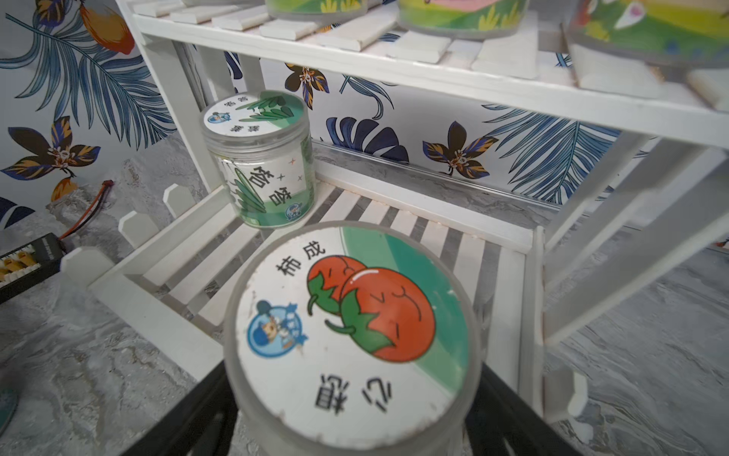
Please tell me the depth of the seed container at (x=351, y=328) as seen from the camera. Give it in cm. 6.8 centimetres
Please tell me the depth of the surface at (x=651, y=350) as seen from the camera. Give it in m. 0.296 metres
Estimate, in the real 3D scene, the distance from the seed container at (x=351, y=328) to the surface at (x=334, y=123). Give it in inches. 22.0 inches
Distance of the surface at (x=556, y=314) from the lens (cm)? 15.5 centimetres
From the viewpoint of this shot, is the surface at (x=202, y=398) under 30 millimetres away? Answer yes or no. no
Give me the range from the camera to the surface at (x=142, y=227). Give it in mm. 201 millimetres
